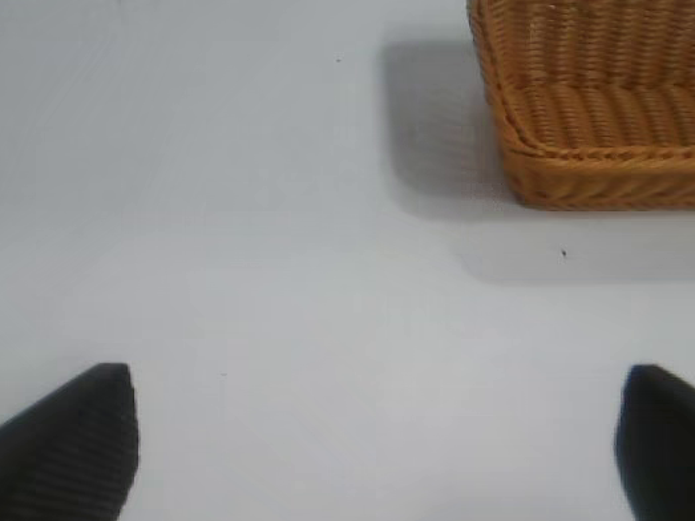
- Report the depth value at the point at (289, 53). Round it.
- Around 52 centimetres
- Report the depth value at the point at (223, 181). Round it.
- Around 45 centimetres
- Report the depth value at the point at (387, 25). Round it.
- Around 55 centimetres
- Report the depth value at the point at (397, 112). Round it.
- Around 49 centimetres
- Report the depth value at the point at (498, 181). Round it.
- Around 45 centimetres
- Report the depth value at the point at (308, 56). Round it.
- Around 52 centimetres
